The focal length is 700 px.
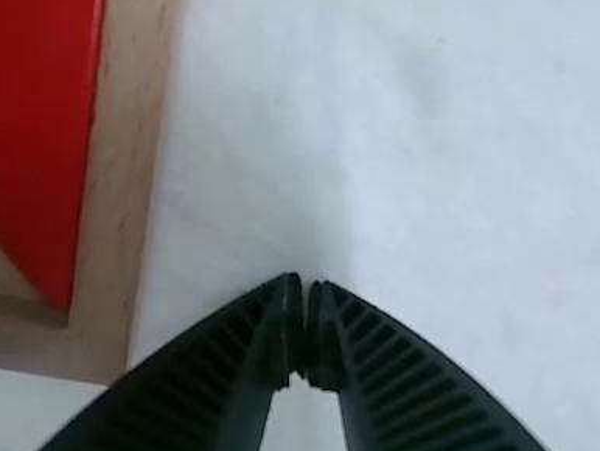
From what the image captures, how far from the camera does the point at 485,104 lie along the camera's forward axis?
0.383 feet

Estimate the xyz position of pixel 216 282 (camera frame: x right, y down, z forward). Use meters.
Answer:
(-0.015, 0.010, 0.128)

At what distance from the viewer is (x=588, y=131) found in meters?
0.117

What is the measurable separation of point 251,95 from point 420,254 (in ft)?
0.136

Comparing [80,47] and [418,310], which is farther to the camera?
[418,310]

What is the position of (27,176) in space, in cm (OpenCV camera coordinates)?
(-4.2, -0.8, 11.0)

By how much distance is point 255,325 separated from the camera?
113 mm

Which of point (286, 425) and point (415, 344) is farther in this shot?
point (286, 425)

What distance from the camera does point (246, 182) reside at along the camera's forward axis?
0.401 feet

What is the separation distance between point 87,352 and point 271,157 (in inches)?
1.77

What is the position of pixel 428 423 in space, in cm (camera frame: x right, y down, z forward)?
(1.6, 2.5, 9.0)

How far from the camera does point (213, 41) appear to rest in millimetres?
110

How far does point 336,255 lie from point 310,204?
1.1 centimetres

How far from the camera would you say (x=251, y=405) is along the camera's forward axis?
0.102 metres

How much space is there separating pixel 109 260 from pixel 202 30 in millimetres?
40

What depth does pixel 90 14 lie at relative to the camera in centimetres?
10.0

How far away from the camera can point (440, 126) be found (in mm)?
118

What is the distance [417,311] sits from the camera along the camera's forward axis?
0.134 meters

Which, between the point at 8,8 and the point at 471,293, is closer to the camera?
the point at 8,8

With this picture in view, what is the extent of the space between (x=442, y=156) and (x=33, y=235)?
0.068m

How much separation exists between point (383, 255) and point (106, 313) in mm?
49
